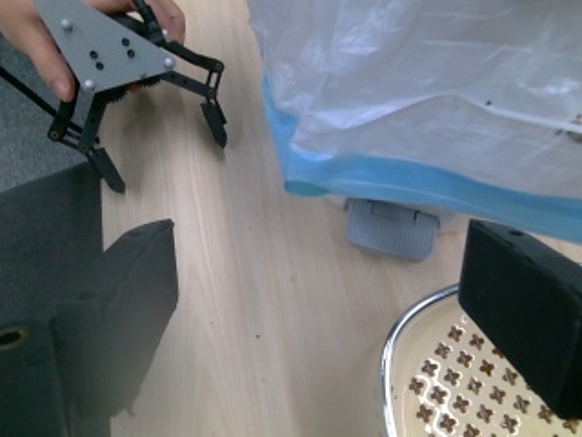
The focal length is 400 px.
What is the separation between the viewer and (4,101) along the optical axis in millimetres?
1171

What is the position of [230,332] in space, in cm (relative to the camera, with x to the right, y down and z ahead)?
(-4.7, 8.7, 30.3)

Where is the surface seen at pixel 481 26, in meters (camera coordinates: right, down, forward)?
(0.059, -0.060, 0.124)

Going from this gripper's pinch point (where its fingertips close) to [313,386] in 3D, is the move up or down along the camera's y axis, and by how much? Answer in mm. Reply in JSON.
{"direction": "down", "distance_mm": 117}

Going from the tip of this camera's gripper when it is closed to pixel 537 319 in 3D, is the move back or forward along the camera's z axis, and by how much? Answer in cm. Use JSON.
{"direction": "back", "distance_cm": 3.7}

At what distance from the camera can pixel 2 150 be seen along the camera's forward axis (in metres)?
1.111

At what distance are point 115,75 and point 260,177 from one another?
0.143m

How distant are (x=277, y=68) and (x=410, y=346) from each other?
15.3 cm

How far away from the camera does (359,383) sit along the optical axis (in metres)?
0.290

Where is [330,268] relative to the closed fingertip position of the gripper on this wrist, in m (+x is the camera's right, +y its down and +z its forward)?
(0.025, 0.034, 0.209)

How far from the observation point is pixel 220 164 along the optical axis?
35.8cm

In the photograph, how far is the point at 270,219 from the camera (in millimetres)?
338

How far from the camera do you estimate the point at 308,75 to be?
0.175 meters

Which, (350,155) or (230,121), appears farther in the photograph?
(230,121)

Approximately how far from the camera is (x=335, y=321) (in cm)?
30.6

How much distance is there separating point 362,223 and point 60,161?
1.070m

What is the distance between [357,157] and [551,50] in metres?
0.076

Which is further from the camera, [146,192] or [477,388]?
[146,192]

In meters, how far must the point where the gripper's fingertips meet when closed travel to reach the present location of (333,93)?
0.068

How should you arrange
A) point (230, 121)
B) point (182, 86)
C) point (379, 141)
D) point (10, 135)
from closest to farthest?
point (379, 141), point (182, 86), point (230, 121), point (10, 135)

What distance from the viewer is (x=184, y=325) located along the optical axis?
30.5 centimetres

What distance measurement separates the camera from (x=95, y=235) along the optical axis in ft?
1.374

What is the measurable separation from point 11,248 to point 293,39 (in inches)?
14.82

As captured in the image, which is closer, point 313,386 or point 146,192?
point 313,386

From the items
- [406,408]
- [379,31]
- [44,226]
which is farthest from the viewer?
[44,226]

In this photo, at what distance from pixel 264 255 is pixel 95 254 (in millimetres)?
208

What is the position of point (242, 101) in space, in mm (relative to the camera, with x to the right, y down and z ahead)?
(-47, -114, 383)
